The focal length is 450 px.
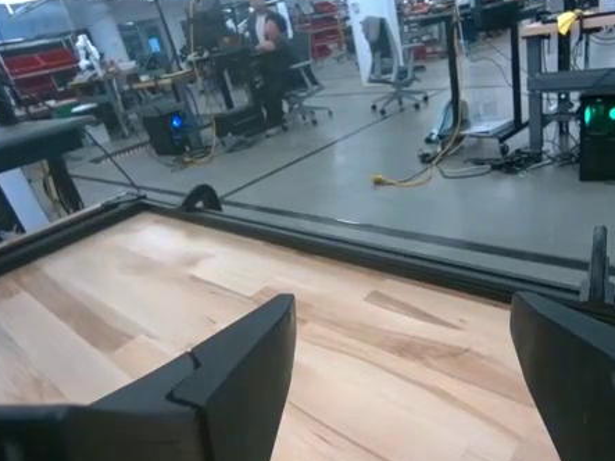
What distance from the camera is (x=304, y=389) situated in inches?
13.45

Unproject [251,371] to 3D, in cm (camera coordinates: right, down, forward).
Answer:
(-0.9, 2.3, 7.6)

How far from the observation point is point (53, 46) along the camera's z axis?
12.666ft

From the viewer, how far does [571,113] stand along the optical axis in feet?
7.703

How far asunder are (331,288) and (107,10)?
4284 millimetres

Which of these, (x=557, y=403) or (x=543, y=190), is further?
(x=543, y=190)

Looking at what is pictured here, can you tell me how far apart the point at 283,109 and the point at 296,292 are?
4136 mm

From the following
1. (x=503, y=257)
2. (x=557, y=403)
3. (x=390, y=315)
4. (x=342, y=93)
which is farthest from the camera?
(x=342, y=93)

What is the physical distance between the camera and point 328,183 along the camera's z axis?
2988mm

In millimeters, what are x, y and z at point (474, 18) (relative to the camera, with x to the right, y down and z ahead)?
(959, -1221, 2488)

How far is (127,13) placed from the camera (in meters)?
3.963

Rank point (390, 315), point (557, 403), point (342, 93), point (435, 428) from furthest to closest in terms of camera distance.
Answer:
point (342, 93) → point (390, 315) → point (435, 428) → point (557, 403)

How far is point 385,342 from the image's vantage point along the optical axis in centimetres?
36.4

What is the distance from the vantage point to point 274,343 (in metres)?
0.087

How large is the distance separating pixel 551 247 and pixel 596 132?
0.822 metres

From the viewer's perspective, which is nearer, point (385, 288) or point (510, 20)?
point (385, 288)

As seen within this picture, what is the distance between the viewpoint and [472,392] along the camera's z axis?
0.970 feet

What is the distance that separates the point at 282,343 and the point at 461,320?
307 millimetres

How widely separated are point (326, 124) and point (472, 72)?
1388 millimetres

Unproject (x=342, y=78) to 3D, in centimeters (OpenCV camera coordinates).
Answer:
(36.8, -157.4, 465.0)

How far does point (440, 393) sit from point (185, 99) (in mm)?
4246

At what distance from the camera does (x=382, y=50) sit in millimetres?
4039

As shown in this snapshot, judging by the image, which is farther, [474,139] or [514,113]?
[474,139]
